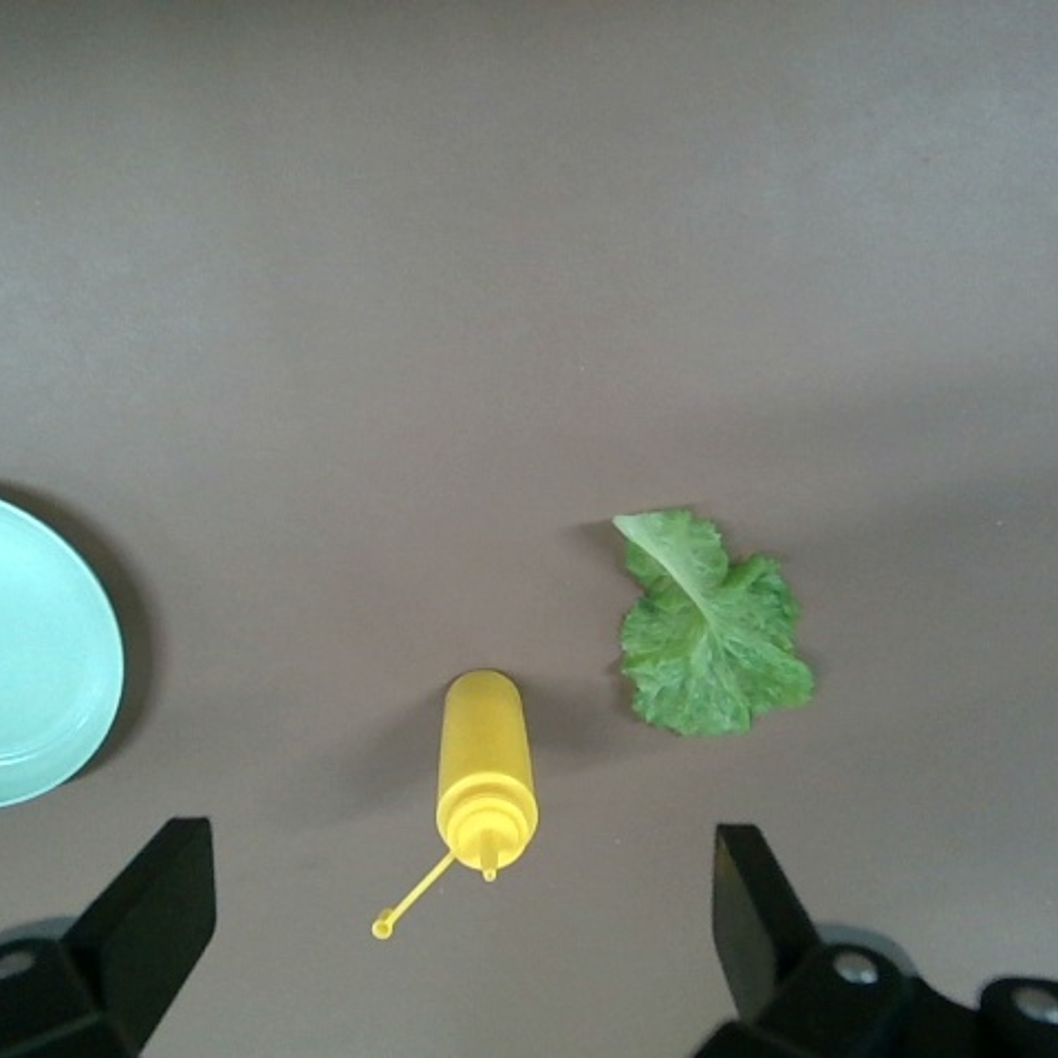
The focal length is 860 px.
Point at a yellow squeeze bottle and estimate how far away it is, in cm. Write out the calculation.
Pixel: (486, 814)
Endpoints: (436, 805), (531, 835)
Apparent size = √((531 - 436)² + (835 - 805)²) = 100 px
True size ≈ 4.7 cm
Depth = focal length × true size / apparent size = 860 × 4.7 / 100 = 40.4 cm
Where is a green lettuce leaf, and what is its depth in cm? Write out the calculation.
Pixel: (710, 662)
Endpoints: (708, 520), (721, 731)
Apparent size = √((721 - 708)² + (731 - 520)²) = 211 px
True size ≈ 13.6 cm
Depth = focal length × true size / apparent size = 860 × 13.6 / 211 = 55.4 cm
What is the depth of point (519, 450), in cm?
50.0
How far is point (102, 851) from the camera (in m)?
0.545
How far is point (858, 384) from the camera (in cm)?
50.2
